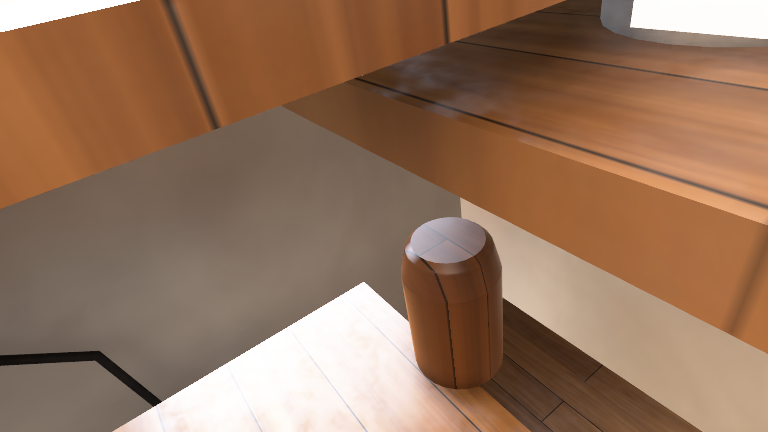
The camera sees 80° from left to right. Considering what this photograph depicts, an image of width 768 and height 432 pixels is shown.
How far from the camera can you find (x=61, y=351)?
114.1cm

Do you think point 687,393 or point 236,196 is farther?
point 236,196

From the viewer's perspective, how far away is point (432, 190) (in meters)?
1.697

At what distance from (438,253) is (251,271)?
0.926 meters

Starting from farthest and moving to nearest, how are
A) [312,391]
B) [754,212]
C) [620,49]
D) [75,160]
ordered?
[312,391] > [620,49] > [754,212] > [75,160]

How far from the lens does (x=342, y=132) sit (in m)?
0.371

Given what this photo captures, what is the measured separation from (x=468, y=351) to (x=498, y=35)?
42.4 cm

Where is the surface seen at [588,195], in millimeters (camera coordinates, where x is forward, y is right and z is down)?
(196, 88, -9)

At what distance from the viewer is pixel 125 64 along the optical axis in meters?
0.126

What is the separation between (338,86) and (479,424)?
509 mm

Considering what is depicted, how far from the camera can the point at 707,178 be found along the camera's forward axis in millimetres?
169

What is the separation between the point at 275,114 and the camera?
4.023ft

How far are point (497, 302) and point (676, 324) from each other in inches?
8.32

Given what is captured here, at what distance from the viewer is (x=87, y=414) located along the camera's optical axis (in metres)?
1.247

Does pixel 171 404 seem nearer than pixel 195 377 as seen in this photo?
Yes

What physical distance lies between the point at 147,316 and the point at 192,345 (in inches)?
7.01

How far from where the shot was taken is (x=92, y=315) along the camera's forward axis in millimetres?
1151

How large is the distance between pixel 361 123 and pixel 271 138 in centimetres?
96.5

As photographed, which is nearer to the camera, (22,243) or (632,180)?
(632,180)

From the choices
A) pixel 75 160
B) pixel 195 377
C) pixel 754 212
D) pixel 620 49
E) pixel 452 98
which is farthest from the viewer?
pixel 195 377

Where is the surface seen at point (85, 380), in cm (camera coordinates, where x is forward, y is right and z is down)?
(120.6, -79.0, 43.5)

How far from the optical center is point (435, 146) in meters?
0.273

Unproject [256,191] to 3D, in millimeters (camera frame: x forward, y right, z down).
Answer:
(1282, -358, -69)
